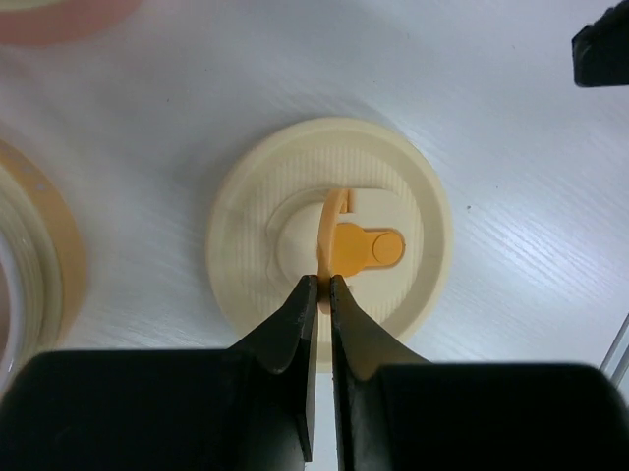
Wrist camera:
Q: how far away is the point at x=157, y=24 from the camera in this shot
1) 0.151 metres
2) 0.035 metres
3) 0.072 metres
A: 1) 0.151 metres
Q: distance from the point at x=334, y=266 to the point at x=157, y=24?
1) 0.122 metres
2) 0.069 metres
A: 1) 0.122 metres
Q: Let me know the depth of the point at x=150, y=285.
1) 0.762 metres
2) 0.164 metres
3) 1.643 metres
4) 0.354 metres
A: 2) 0.164 metres
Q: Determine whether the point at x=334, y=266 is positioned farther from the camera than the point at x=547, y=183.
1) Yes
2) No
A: 2) No
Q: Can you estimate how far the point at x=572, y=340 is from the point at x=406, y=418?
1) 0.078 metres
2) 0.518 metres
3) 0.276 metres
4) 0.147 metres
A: 3) 0.276 metres
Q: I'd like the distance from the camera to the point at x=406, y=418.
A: 0.030 metres
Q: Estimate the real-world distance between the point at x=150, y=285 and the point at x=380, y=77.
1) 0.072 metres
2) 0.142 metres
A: 2) 0.142 metres
